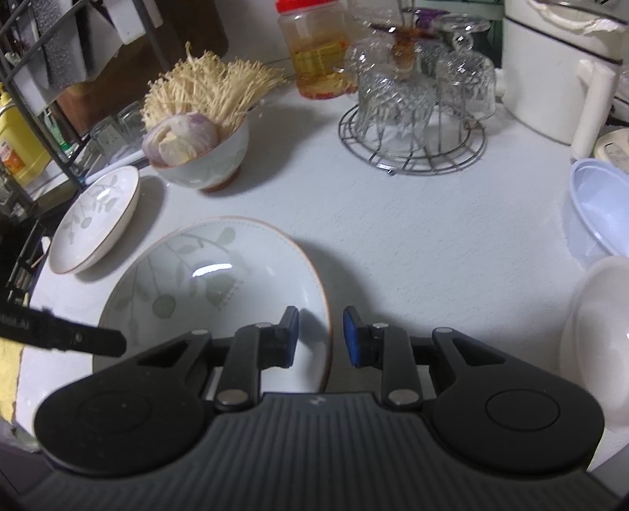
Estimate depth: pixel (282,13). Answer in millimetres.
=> 308
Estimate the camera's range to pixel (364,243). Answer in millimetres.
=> 229
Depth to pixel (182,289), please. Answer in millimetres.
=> 213
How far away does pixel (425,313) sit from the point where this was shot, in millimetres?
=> 185
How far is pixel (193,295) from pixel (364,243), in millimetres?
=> 143
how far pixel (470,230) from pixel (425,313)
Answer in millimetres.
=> 83
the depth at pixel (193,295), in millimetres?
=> 212
